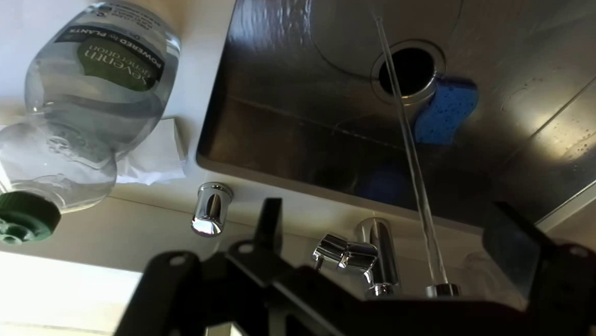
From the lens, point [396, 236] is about 602 mm away.
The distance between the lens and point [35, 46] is 367 mm.
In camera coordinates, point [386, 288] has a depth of 500 mm.
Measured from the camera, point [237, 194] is 522 mm away.
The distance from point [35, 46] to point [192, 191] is 233 mm.
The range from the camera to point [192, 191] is 516 mm.
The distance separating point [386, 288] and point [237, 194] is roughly 239 mm.
